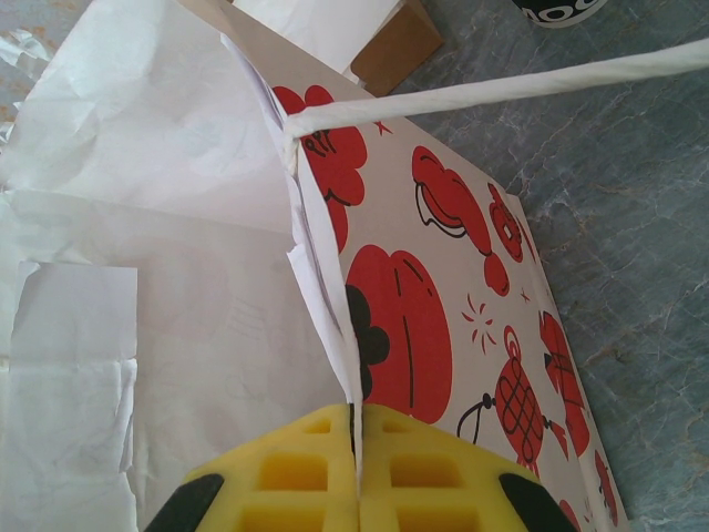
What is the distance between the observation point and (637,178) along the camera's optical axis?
25.5 cm

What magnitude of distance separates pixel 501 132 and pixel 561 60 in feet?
0.190

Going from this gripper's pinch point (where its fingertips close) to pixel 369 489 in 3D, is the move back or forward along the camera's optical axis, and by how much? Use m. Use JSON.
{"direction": "back", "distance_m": 0.033}

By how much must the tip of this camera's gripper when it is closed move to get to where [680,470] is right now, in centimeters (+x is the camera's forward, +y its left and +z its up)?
(14.0, -17.4, -7.8)

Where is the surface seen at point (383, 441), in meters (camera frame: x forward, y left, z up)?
(0.073, -0.004, -0.030)

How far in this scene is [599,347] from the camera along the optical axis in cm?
26.1

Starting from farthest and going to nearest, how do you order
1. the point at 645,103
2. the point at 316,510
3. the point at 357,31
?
1. the point at 357,31
2. the point at 645,103
3. the point at 316,510

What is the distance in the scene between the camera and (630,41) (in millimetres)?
262

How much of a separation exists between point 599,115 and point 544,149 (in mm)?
37

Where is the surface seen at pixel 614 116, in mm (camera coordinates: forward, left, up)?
(265, -158, 90)

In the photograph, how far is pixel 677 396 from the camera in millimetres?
236

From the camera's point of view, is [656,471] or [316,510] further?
[656,471]

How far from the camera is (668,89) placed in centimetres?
24.9

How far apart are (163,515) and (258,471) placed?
0.57 inches

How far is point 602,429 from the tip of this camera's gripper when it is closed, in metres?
0.229

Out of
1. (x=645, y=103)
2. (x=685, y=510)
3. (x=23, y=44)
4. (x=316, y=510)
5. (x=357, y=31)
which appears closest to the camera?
(x=316, y=510)

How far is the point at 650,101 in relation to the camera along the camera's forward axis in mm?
254

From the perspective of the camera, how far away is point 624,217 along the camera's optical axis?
258 mm

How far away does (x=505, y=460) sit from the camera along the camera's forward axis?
0.067 metres

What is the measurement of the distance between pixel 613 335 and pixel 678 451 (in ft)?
0.222

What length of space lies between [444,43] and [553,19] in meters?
0.089

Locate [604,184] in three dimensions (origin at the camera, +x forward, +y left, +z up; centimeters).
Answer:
(26.6, -15.2, 4.8)

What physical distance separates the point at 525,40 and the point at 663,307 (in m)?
0.199

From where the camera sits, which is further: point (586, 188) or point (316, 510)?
point (586, 188)

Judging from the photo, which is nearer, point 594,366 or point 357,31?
point 594,366

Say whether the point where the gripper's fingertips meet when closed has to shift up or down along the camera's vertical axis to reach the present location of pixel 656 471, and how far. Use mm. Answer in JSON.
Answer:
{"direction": "down", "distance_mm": 82}

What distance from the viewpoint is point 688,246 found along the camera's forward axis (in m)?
0.238
